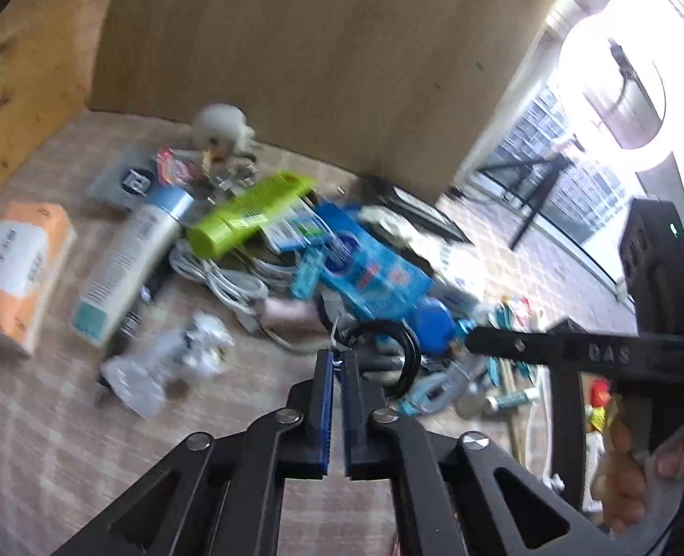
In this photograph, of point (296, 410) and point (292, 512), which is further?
point (292, 512)

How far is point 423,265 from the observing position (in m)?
0.272

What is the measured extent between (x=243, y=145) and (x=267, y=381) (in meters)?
0.228

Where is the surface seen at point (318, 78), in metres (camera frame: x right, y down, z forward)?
(-0.026, -0.226, 0.269)

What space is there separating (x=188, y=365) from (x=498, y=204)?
58.5 cm

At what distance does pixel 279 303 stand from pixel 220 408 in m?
0.083

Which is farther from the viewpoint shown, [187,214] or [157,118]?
[157,118]

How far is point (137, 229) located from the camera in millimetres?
171

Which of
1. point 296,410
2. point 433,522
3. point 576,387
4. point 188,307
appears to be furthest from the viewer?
point 576,387

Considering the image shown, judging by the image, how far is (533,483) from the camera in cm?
4.4

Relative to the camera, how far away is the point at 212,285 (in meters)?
0.186

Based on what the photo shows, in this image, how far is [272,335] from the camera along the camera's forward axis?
20.2cm

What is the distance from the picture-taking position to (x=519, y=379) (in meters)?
0.279

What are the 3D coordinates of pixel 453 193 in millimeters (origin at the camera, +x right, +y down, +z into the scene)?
(178, -135, 422)

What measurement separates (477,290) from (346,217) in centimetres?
14.7

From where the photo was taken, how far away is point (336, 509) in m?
0.151

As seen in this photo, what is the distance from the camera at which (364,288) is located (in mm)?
227

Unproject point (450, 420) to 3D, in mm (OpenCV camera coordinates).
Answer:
(96, 125, 221)

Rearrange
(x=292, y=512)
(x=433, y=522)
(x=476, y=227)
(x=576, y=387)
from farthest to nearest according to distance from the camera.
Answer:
(x=476, y=227) > (x=576, y=387) > (x=292, y=512) > (x=433, y=522)

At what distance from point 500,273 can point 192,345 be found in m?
0.393

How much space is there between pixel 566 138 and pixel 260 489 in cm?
52.6

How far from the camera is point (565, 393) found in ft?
0.884

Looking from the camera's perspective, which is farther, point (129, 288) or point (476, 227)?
point (476, 227)
